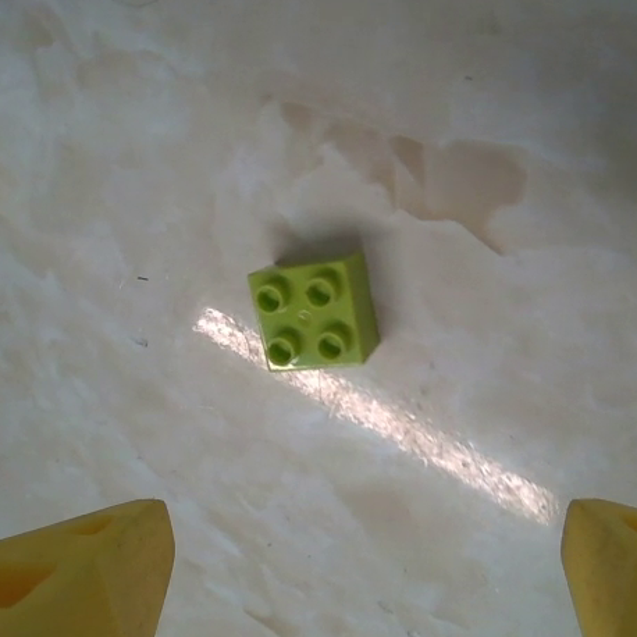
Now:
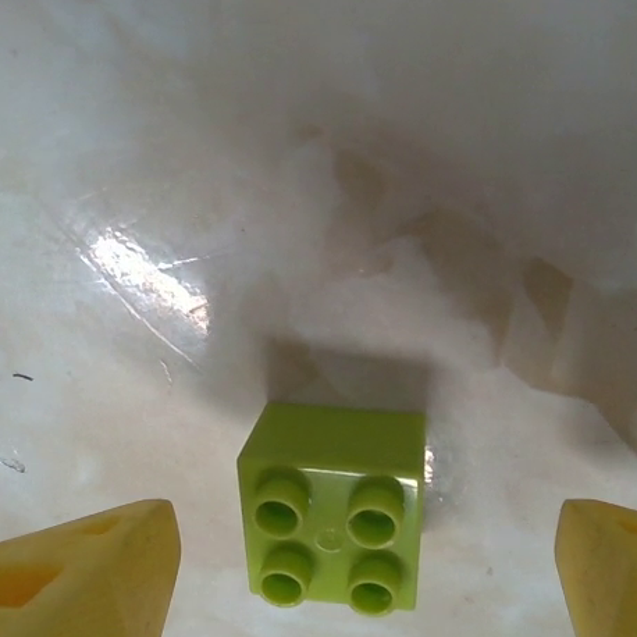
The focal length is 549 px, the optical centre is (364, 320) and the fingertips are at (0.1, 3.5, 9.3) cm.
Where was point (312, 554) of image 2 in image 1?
[298, 332]
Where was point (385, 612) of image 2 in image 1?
[340, 358]
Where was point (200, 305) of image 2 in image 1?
[229, 210]
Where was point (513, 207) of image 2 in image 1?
[378, 110]
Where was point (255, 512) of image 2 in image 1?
[257, 299]
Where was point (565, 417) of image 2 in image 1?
[445, 236]
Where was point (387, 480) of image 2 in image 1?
[326, 268]
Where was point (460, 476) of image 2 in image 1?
[396, 293]
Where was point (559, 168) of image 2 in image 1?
[396, 81]
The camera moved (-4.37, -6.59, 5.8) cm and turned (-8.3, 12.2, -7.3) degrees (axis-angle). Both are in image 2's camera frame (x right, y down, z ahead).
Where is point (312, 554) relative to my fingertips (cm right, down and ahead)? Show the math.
Same point in image 1: (298, 332)
Lens distortion: small
Without the rotation = (298, 332) rotated by (8.3, -12.2, 7.3) degrees = (178, 234)
Disparity in y = 234 - 554 = -320 px
Pixels from centre = 234 - 320 = -86 px
Depth = (focal length * move down - pixels from centre * move ahead) / disparity = (549 * (-6.59) - (-86) * 5.8) / (-320) = (-3617.91 - (-498.8)) / (-320) = -3119.11 / (-320) = 9.7 cm
Right of the camera = (x - centre x) * depth / focal length = (312 - 364) * 9.7 / 549 = -0.9 cm
Down from the camera = (y - centre y) * depth / focal length = (554 - 320) * 9.7 / 549 = 4.1 cm
Offset = (right, down, depth) - fingertips = (-0.9, 4.1, 9.7) - (0.1, 3.5, 9.3) = (-1.0, 0.6, 0.4) cm
Would closing now pinch that exact spot? yes
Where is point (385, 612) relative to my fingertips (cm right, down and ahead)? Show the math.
Same point in image 1: (340, 358)
Lens distortion: small
Without the rotation = (340, 358) rotated by (8.3, -12.2, 7.3) degrees = (220, 267)
Disparity in y = 267 - 612 = -345 px
Pixels from centre = 267 - 320 = -53 px
Depth = (focal length * move down - pixels from centre * move ahead) / disparity = (549 * (-6.59) - (-53) * 5.8) / (-345) = (-3617.91 - (-307.4)) / (-345) = -3310.51 / (-345) = 9.6 cm
Right of the camera = (x - centre x) * depth / focal length = (385 - 364) * 9.6 / 549 = 0.4 cm
Down from the camera = (y - centre y) * depth / focal length = (612 - 320) * 9.6 / 549 = 5.1 cm
Offset = (right, down, depth) - fingertips = (0.4, 5.1, 9.6) - (0.1, 3.5, 9.3) = (0.3, 1.6, 0.3) cm
Would closing now pinch that exact spot? maybe
